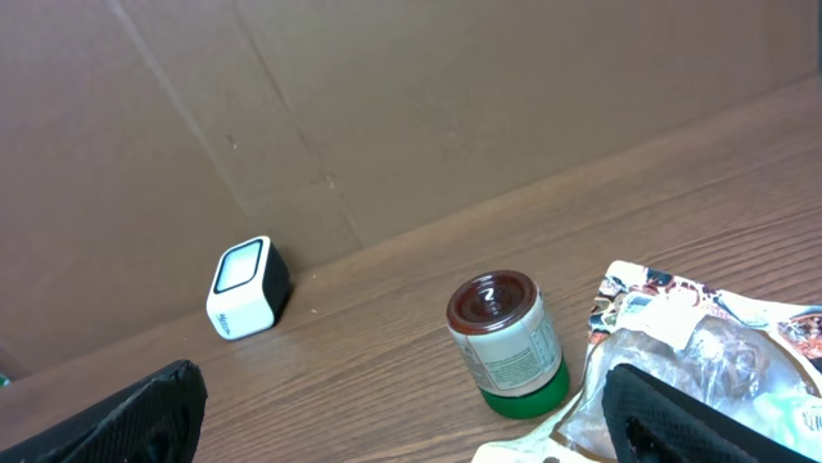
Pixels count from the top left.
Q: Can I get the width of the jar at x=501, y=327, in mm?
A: 60 mm
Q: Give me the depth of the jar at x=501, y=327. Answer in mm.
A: 249 mm
